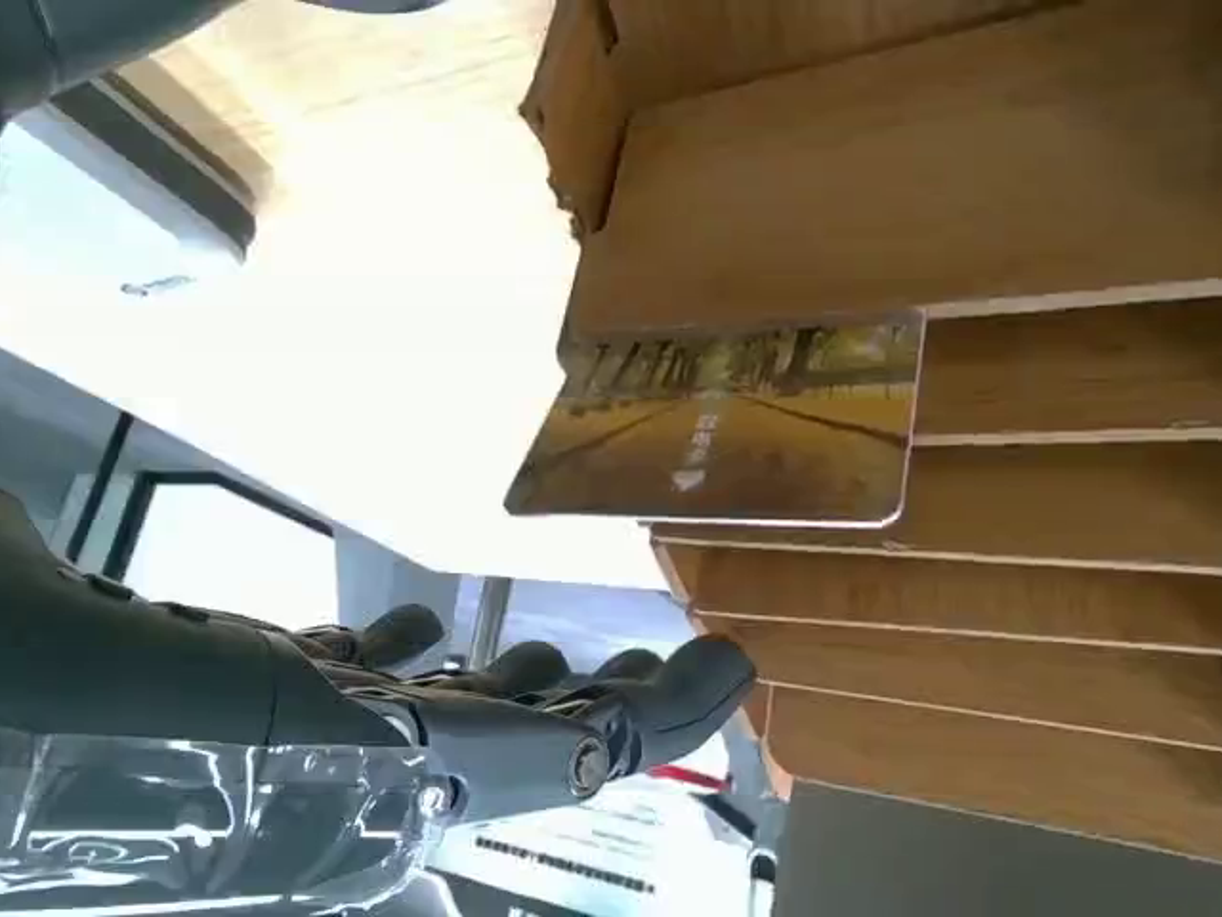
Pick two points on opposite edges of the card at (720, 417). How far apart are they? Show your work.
Actual span ~ 5.2 cm
Endpoints: (550, 413), (911, 422)
Apparent span = sqrt((911 - 550)**2 + (422 - 413)**2) = 361 px
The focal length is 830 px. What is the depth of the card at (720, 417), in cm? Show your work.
Distance from the camera = focal length * actual span / apparent span = 830 * 5.2 / 361 = 12.0 cm
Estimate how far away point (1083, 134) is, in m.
0.11
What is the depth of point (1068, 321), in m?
0.12
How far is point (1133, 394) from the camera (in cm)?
11.4
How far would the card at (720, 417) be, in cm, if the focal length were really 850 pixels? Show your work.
Distance from the camera = focal length * actual span / apparent span = 850 * 5.2 / 361 = 12.2 cm
